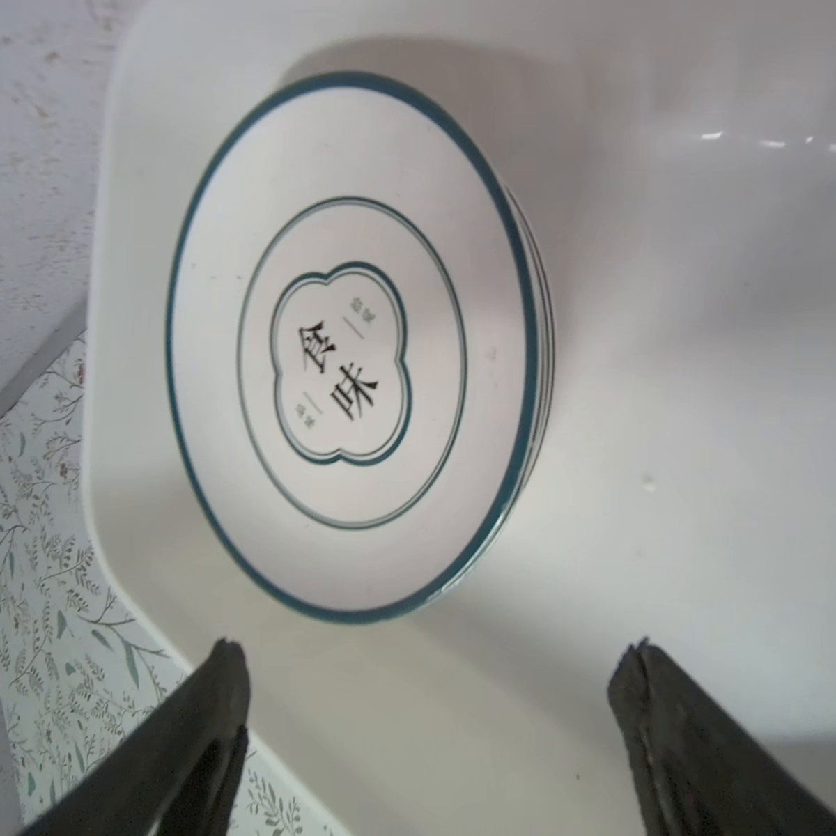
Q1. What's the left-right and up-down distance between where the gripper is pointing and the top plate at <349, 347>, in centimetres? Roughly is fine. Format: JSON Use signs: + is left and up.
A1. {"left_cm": 4, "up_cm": 3}

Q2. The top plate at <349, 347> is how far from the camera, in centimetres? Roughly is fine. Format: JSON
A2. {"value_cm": 18}

